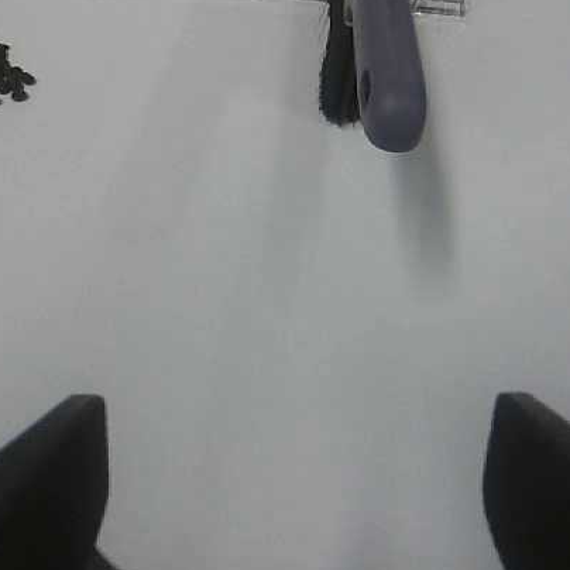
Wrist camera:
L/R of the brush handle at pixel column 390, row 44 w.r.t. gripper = Right.
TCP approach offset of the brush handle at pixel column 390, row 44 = 22 centimeters.
